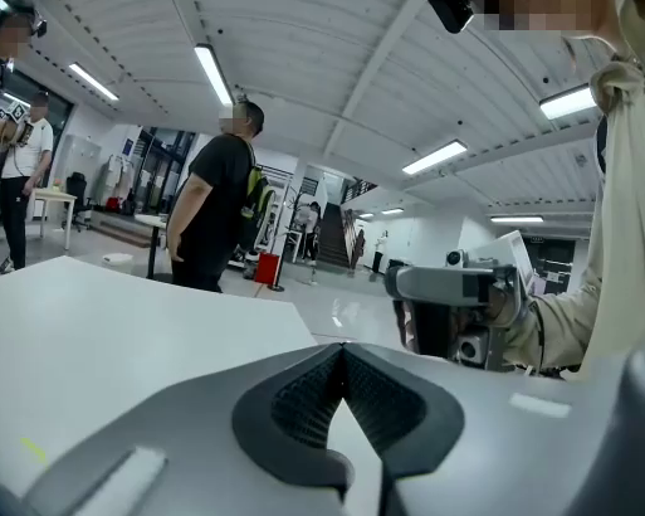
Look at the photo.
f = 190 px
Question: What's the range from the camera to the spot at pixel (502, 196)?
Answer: 9.9 ft

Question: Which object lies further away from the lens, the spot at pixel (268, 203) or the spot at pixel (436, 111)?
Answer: the spot at pixel (436, 111)

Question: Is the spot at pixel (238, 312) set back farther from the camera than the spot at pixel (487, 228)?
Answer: no

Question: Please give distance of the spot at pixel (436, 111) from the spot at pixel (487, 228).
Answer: 12.7 ft

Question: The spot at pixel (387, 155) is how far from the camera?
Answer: 10.6 ft

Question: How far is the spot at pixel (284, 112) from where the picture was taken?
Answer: 9.1 ft

